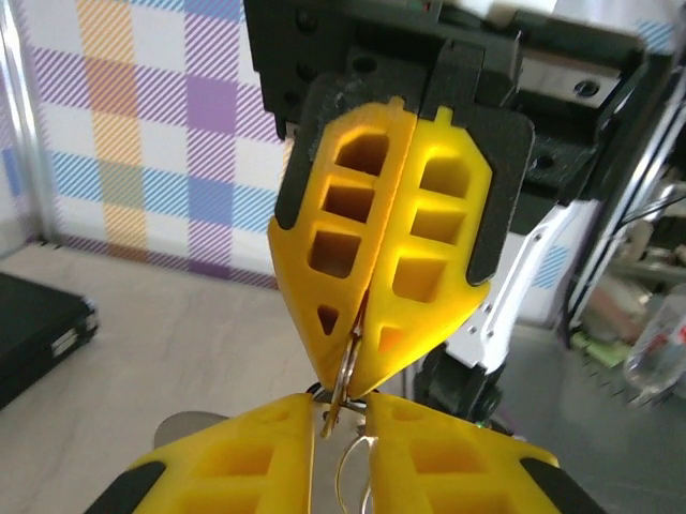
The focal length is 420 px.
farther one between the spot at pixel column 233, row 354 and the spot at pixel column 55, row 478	the spot at pixel column 233, row 354
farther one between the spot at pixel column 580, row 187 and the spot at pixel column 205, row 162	the spot at pixel column 205, row 162
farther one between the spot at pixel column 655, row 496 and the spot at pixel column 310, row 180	the spot at pixel column 655, row 496
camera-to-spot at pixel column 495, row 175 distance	9 cm
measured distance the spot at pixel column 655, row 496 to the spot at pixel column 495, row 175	64 cm
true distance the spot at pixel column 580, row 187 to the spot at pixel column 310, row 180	35 cm
